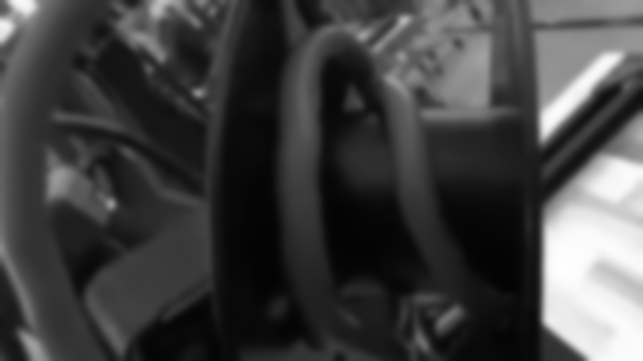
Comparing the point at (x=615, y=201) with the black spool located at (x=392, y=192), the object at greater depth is the point at (x=615, y=201).
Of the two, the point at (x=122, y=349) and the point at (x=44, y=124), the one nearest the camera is the point at (x=44, y=124).
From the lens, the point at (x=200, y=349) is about 203 millimeters away.
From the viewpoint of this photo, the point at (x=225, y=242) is 97 millimeters away.
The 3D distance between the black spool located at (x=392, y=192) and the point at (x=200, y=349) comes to 116 millimeters.
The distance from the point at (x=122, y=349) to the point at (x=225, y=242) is 110 millimeters.
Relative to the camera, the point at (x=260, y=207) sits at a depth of 105 millimeters.
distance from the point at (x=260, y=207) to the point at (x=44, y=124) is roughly 30 millimeters
